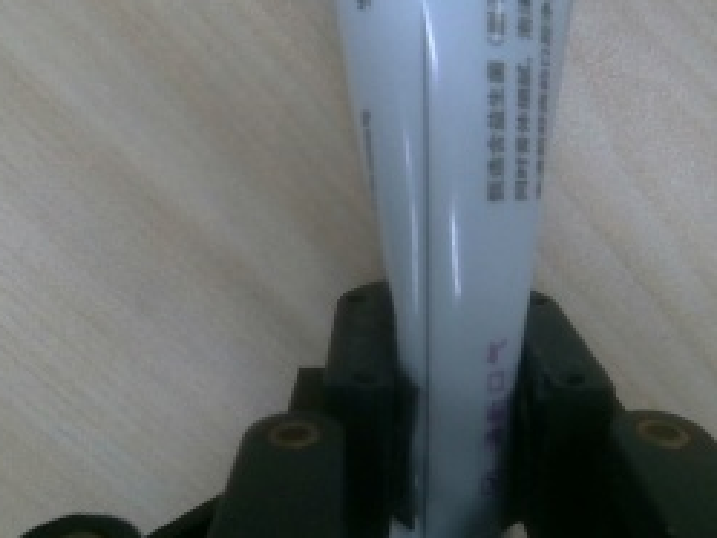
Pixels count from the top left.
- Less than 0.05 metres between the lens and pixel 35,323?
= no
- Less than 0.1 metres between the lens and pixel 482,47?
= yes
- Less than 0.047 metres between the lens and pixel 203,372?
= no
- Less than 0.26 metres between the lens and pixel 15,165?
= yes
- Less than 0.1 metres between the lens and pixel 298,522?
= yes
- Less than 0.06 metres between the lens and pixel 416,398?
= no
